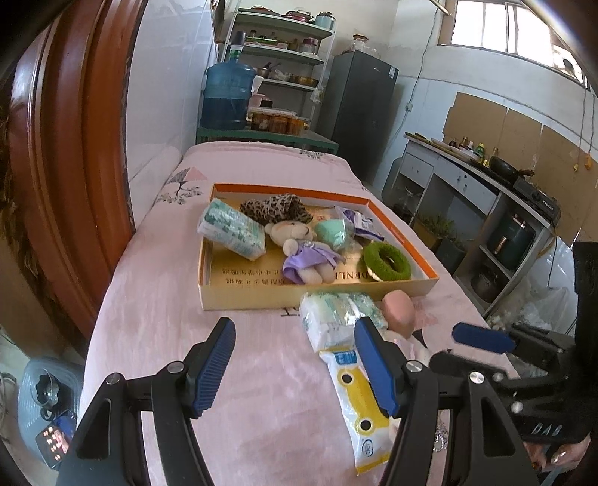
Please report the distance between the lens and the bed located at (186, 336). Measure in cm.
That's 17.7 cm.
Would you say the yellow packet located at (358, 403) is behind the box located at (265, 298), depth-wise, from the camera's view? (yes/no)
no
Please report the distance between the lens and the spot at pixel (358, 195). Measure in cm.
I'd estimate 55.5 cm.
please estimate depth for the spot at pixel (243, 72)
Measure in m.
Looks like 0.867 m.
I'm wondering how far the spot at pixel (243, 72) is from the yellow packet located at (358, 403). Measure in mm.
approx 1347 mm
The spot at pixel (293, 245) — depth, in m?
Close to 0.255 m.
